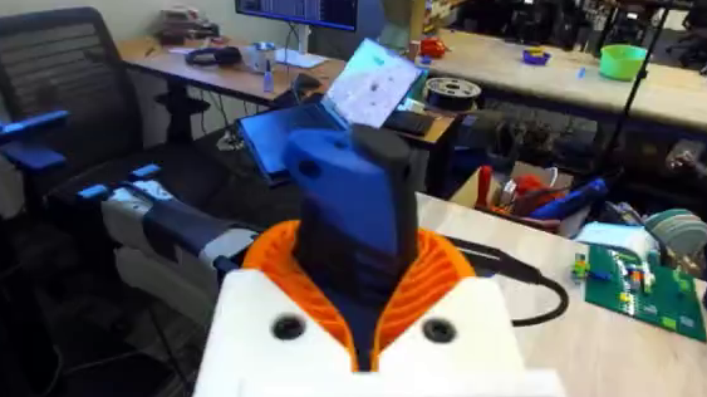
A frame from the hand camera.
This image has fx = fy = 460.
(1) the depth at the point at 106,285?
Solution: 1.94 m.
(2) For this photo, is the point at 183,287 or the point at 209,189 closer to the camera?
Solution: The point at 183,287.
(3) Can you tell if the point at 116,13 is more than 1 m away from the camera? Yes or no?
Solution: Yes.
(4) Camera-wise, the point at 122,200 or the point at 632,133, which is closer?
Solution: The point at 122,200.
